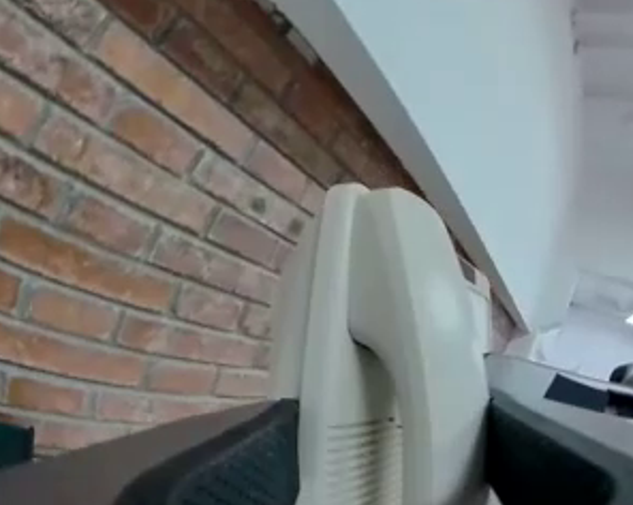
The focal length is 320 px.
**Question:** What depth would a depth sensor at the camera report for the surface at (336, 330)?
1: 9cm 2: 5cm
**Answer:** 1

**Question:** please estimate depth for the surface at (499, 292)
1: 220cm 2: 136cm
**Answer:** 2

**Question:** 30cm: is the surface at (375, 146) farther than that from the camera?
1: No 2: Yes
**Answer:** 2

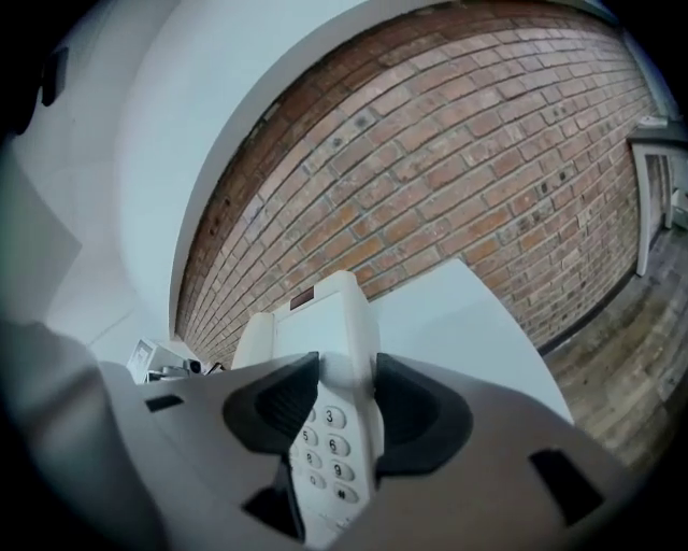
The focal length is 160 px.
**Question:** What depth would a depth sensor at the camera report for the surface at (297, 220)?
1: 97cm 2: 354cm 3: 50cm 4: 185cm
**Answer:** 3

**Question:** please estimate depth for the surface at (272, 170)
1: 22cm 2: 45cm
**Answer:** 2

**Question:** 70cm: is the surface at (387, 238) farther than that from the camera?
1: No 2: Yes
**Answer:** 1

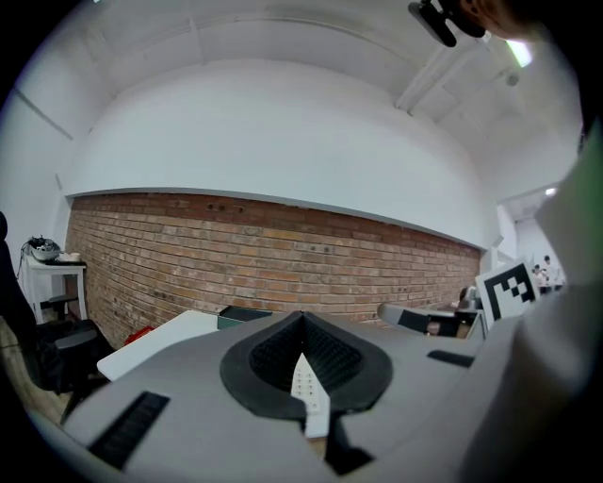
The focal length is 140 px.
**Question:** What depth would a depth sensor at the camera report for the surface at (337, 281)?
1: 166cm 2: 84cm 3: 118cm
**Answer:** 2

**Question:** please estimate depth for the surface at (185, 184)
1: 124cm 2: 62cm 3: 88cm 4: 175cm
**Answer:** 2

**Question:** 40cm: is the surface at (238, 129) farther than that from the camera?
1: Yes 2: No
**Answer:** 1

